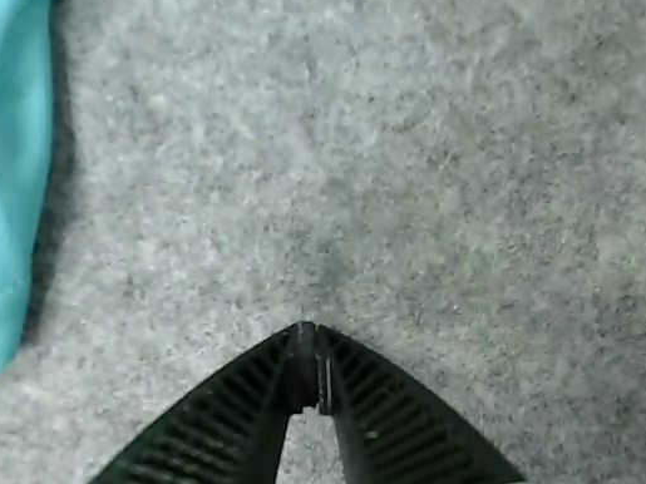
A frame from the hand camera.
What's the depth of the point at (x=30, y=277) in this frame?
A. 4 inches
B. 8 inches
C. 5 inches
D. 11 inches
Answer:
C
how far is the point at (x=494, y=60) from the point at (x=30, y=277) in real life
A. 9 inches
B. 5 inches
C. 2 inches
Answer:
B
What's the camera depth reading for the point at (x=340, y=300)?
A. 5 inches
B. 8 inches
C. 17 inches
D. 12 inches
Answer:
A
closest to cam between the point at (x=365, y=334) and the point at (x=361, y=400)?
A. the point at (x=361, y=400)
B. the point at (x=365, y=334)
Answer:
A
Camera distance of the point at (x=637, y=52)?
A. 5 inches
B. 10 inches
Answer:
A
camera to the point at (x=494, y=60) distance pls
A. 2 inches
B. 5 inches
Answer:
B
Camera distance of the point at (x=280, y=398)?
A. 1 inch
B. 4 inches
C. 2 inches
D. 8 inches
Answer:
B
